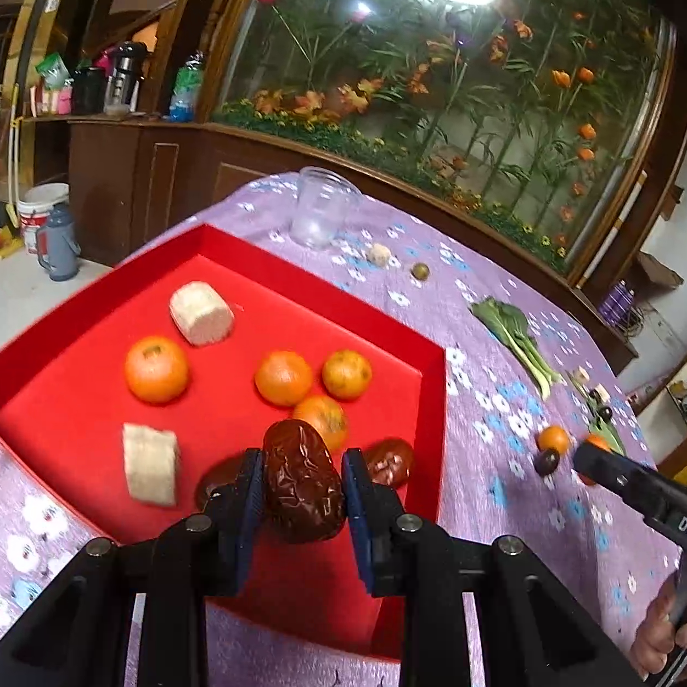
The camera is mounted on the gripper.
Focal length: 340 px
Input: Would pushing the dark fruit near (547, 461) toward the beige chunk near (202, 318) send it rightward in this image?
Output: No
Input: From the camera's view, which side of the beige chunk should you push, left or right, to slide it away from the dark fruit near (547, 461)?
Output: Right
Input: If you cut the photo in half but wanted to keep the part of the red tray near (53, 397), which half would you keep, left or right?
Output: Left
